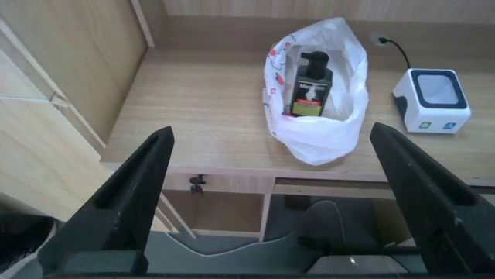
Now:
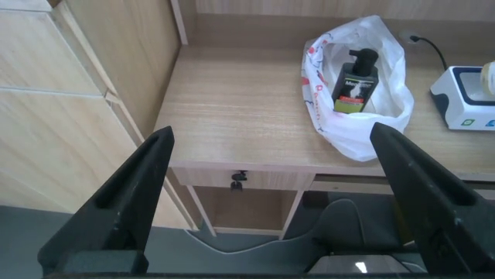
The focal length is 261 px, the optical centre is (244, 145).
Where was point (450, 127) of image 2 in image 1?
[408, 130]
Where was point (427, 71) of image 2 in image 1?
[392, 74]
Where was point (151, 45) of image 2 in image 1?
[109, 48]
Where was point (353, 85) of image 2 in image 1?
[307, 88]
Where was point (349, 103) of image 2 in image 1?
[307, 106]
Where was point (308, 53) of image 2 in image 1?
[269, 56]
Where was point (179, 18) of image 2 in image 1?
[142, 21]
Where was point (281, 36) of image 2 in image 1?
[249, 38]
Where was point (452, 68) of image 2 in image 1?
[410, 71]
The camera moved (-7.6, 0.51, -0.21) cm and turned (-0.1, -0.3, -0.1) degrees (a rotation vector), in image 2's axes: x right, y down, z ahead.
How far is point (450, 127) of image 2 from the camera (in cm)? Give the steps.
In image 1: (408, 130)
Lens distortion: small
With the camera's turn undone = (408, 130) rotated by (0.1, 0.3, 0.1) degrees = (410, 130)
Parallax in x = 410 − 450 = -40 px
Pixels from centre = 410 − 244 = 166 px
Depth = (focal length × move right − pixels from centre × move ahead) ÷ parallax = (261 × (-7.6) − 166 × (-0.21)) ÷ (-40) = (-1983.6 − (-34.86)) ÷ (-40) = -1948.74 ÷ (-40) = 48.7 cm
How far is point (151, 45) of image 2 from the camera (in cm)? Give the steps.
In image 1: (109, 48)
Lens distortion: small
With the camera's turn undone = (109, 48) rotated by (0.1, 0.3, 0.1) degrees = (111, 48)
Parallax in x = 111 − 151 = -40 px
Pixels from centre = 111 − 244 = -133 px
Depth = (focal length × move right − pixels from centre × move ahead) ÷ parallax = (261 × (-7.6) − (-133) × (-0.21)) ÷ (-40) = (-1983.6 − 27.93) ÷ (-40) = -2011.53 ÷ (-40) = 50.3 cm
